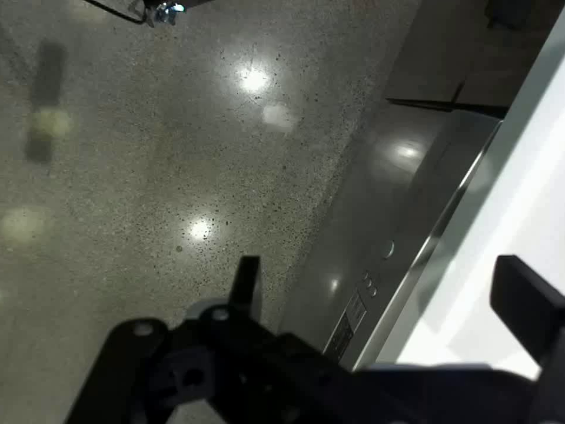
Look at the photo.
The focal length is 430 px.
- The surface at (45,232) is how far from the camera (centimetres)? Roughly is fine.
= 128
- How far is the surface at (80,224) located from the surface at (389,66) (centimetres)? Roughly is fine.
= 96
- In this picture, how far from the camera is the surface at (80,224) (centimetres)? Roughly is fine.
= 127
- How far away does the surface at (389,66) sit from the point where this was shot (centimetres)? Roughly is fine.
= 108
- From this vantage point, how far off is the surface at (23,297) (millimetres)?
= 1345
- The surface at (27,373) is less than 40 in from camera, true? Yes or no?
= no
